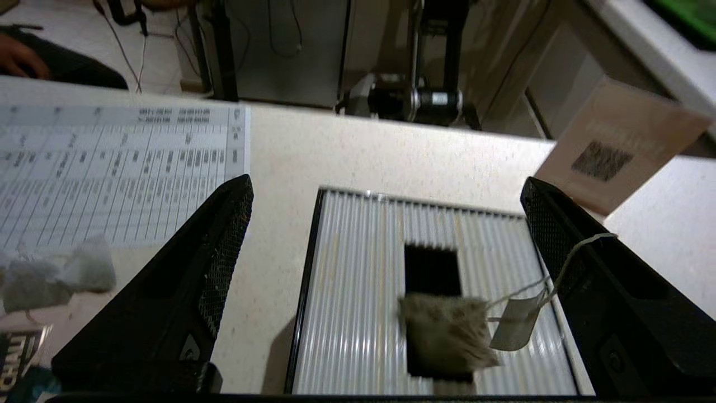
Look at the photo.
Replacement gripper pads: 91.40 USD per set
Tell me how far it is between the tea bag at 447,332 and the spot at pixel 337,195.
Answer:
~9.6cm
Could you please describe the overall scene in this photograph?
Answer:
The photograph looks down on a pale tabletop between two black gripper fingers, with a small pouch on a string hanging near a ribbed, light-coloured panel that has a dark rectangular opening. A printed sheet lies to the left, and a card bearing a square code is visible to the right. Dark equipment and part of a seated person can be seen in the background.
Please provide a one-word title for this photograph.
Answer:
Workspace
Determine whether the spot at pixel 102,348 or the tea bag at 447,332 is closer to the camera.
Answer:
the spot at pixel 102,348
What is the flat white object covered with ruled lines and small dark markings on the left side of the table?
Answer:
It is a printed sheet or chart with ruled lines and small markings.
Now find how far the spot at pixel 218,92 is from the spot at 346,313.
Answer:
~140.9cm
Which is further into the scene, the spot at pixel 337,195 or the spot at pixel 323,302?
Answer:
the spot at pixel 337,195
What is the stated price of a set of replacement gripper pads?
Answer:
The stated price is 91.40 USD per set.
